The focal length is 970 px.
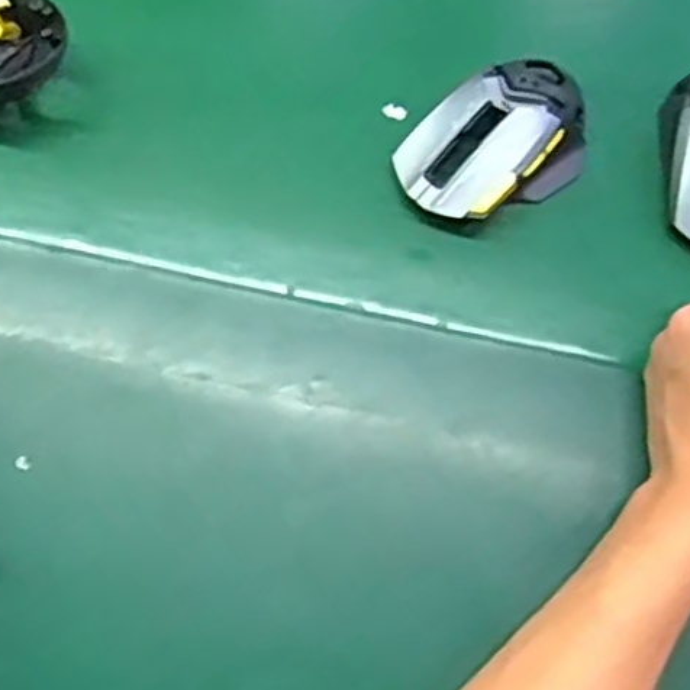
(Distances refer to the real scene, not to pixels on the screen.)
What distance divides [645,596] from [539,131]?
227 mm

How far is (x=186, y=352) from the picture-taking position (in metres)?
0.469

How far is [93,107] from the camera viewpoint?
0.790 meters

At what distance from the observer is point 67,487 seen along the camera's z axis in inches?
17.86

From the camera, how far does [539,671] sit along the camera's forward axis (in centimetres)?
39.8

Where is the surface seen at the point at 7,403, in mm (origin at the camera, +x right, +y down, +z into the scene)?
(-160, 27, 456)

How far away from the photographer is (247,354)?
0.472 m

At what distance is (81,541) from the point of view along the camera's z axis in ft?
1.480

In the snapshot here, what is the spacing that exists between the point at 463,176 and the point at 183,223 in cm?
41.9

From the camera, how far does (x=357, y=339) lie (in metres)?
0.473

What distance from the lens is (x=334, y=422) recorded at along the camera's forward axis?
47.6cm

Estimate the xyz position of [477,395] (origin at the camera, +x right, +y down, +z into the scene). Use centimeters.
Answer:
(6.3, 2.3, 47.2)

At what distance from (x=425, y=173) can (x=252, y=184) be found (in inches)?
17.23

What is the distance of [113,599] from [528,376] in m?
0.219

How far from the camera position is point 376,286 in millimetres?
930

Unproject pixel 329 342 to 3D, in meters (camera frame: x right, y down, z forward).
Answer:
(-0.008, -0.002, 0.473)
